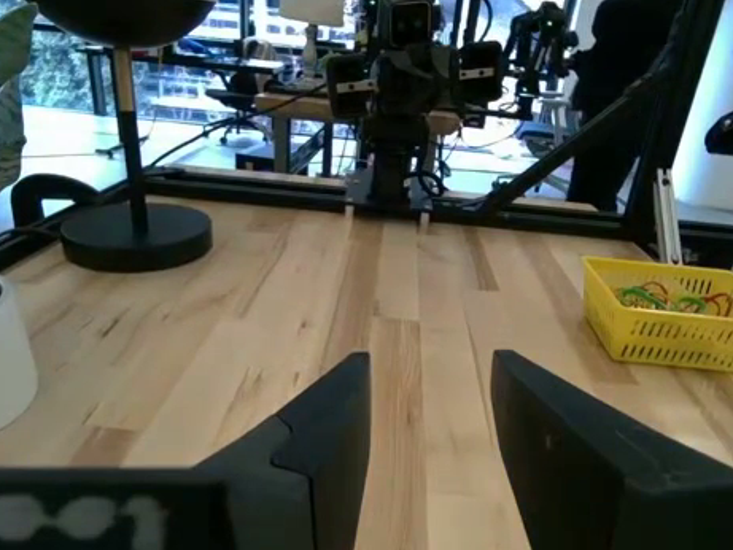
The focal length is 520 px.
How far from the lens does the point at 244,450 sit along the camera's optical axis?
0.216 feet

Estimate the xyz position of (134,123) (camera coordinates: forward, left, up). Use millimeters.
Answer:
(534, 235, 154)

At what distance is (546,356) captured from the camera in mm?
437

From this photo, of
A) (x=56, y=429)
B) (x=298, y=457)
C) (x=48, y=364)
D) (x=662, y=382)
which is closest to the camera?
(x=298, y=457)

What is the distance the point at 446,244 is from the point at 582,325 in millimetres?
226

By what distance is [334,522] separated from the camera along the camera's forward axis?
0.219 feet

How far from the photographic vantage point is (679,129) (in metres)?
0.662

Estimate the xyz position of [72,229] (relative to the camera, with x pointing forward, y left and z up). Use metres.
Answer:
(0.552, 0.307, 0.047)

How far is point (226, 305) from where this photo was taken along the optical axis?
478 millimetres

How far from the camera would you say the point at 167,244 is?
539 millimetres

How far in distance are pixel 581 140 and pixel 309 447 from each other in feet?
2.392

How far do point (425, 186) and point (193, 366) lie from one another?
1.593ft

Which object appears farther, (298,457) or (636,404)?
(636,404)

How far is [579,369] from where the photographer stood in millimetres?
422

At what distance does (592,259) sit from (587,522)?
0.473 metres

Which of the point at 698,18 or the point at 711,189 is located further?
the point at 711,189

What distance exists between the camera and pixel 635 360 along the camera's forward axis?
42.8 centimetres

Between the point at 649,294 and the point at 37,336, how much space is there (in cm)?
54.6

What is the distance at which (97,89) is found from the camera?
4.400 m

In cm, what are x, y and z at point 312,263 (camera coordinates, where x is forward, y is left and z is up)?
(58.4, 6.0, 1.3)

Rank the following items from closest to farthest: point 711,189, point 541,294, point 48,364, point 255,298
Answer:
point 48,364
point 255,298
point 541,294
point 711,189

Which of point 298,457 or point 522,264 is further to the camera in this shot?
point 522,264

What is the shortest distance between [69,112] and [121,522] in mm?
5210
